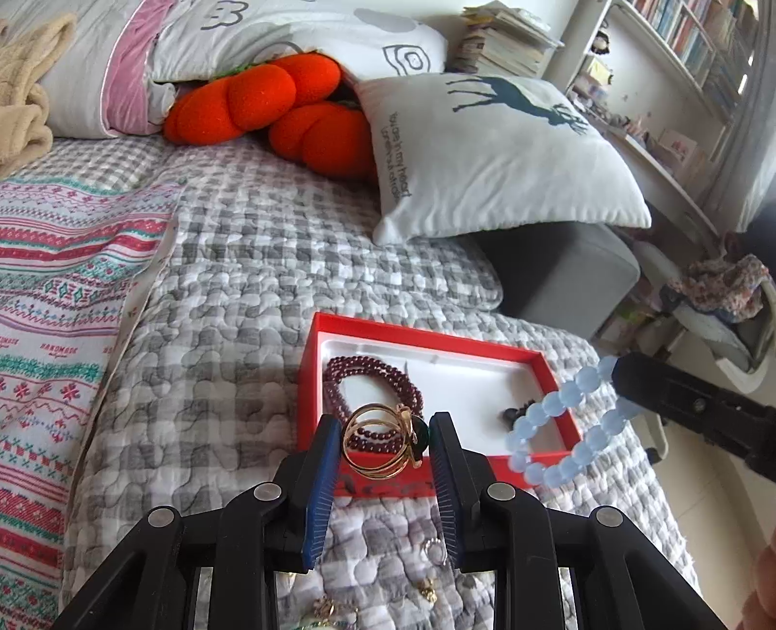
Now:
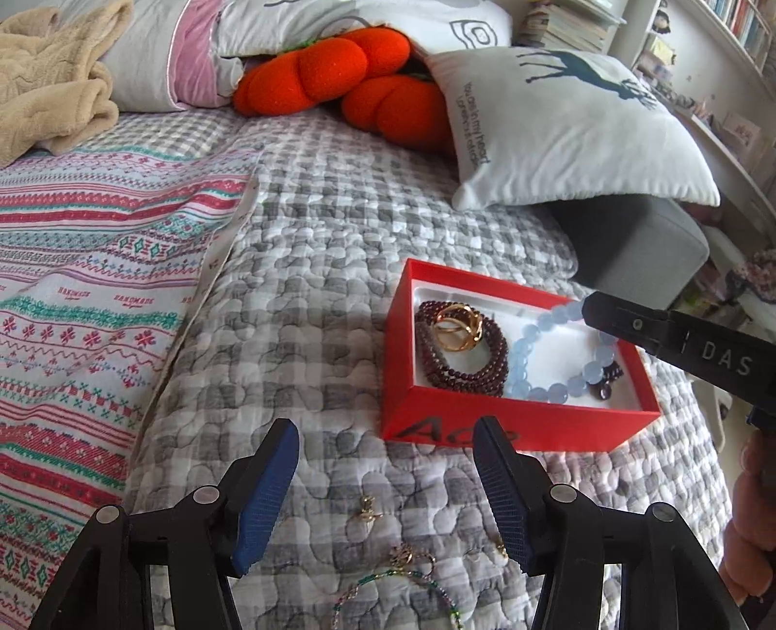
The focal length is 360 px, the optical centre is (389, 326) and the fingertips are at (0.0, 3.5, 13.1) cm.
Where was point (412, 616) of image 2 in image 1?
out of view
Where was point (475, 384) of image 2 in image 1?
[386, 443]
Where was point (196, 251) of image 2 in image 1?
[116, 298]
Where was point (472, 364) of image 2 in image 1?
[382, 422]
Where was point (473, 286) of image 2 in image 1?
[385, 335]
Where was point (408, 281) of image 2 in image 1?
[316, 337]
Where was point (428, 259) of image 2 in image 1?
[343, 303]
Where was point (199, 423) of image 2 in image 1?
[123, 483]
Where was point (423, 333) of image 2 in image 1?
[331, 392]
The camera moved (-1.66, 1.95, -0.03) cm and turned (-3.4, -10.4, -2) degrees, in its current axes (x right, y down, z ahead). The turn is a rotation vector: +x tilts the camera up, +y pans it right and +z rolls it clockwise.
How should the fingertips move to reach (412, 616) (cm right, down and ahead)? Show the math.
Match in image 1: out of view, so can't triangulate
Estimated depth ≈ 12.8 cm
Right of the camera ≈ 1.1 cm
Down from the camera ≈ 13.7 cm
Offset = (right, down, depth) − fingertips = (1.1, 13.7, 12.8) − (0.0, 3.5, 13.1) = (1.1, 10.2, -0.3) cm
Would the fingertips close on that exact spot? no
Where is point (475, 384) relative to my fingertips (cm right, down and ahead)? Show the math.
Match in image 1: (386, 443)
Lens distortion: small
Without the rotation = (386, 443) rotated by (3.4, 10.4, 2) degrees = (448, 422)
Shift in y = 422 − 384 = 38 px
Pixels from centre = 422 − 326 = 96 px
Depth = (focal length × move down − pixels from centre × move ahead) ÷ shift = (360 × 1.95 − 96 × (-0.03)) ÷ 38 = (702 − (-2.88)) ÷ 38 = 704.88 ÷ 38 = 18.5 cm
Right of the camera ≈ 4.6 cm
Down from the camera ≈ 3.1 cm
Offset = (right, down, depth) − fingertips = (4.6, 3.1, 18.5) − (0.0, 3.5, 13.1) = (4.6, -0.4, 5.4) cm
Would the fingertips close on that exact spot? no
